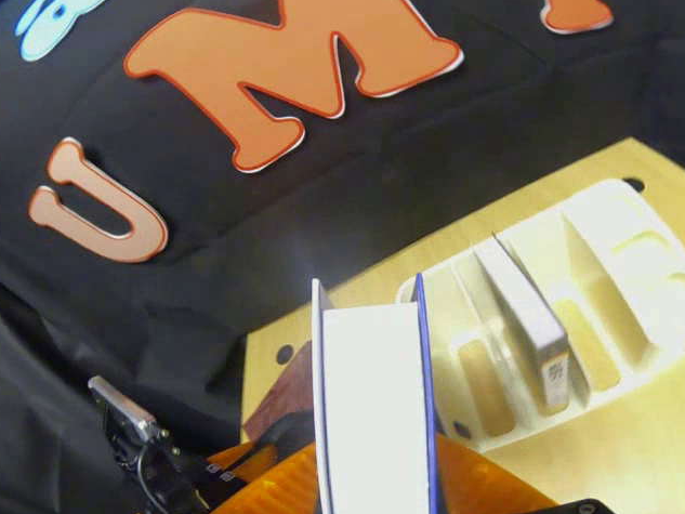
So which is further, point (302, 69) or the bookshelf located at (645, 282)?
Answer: Point (302, 69) is further.
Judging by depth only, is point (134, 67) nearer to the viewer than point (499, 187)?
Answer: yes
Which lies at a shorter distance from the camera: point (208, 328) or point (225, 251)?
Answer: Point (225, 251), by the look of it.
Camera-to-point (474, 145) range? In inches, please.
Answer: 21.0 in from the camera.
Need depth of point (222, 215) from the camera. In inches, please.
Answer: The depth is 22.1 in.
